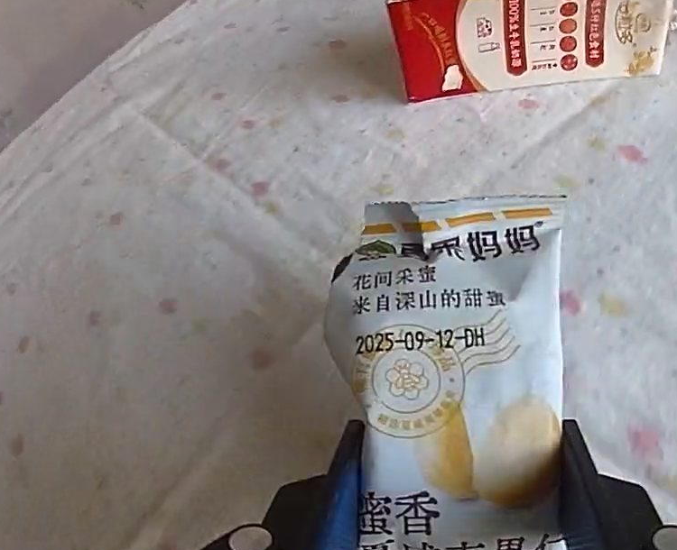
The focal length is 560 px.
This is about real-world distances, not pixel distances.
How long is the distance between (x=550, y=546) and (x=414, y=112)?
0.175m

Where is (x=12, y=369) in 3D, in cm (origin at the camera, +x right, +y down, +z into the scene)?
(-14.4, 3.7, 20.8)

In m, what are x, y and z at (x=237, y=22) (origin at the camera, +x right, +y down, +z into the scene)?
(-0.071, -0.161, 0.329)

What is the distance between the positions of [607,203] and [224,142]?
0.547ft

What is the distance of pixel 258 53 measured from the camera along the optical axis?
0.292m

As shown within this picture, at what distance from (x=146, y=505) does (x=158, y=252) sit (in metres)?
0.100

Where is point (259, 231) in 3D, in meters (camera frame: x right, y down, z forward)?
(-0.030, -0.016, 0.205)

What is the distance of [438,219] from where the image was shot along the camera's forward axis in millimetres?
118

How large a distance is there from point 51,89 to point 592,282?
0.928m

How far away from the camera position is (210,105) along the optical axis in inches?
10.68

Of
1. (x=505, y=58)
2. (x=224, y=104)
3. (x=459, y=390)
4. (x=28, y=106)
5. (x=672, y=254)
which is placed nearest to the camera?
(x=459, y=390)

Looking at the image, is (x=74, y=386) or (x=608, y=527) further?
(x=74, y=386)

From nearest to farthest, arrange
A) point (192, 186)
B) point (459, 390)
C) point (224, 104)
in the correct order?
point (459, 390) < point (192, 186) < point (224, 104)

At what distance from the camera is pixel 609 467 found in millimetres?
119

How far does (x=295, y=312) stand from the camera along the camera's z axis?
0.582 ft

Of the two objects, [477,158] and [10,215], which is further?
[10,215]

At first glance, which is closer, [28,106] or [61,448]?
[61,448]

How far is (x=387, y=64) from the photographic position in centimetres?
24.8

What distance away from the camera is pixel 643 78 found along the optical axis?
19.8 centimetres

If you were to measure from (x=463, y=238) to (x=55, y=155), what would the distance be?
28.3 cm

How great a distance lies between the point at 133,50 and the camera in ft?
1.171

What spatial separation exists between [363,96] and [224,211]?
0.258ft

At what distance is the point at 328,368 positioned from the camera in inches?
6.36
